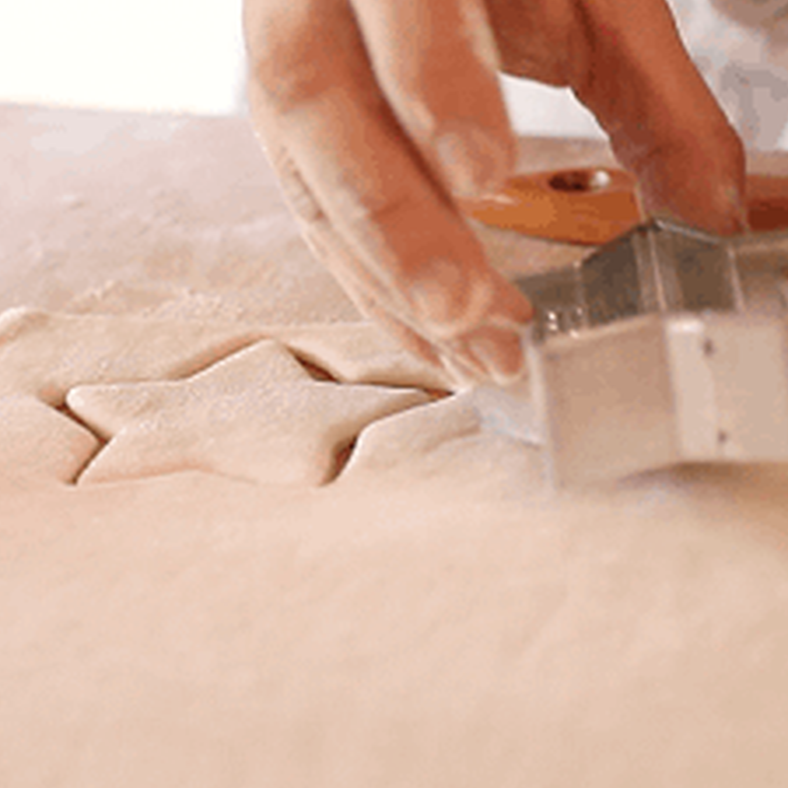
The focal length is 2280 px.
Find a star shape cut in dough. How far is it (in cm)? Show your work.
Location: (232, 422)
Opposite edges: (92, 429), (429, 397)
Size in pixels = √((429 - 92)² + (429 - 397)²) = 339 px
Real size ≈ 7.6 cm
Distance = focal length · real size / size in pixels = 2280 · 7.6 / 339 = 51.1 cm
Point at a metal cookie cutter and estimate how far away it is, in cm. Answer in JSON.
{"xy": [688, 351], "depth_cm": 42.8}
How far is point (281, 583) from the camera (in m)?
0.441
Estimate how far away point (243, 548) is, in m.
0.455
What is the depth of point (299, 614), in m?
0.430
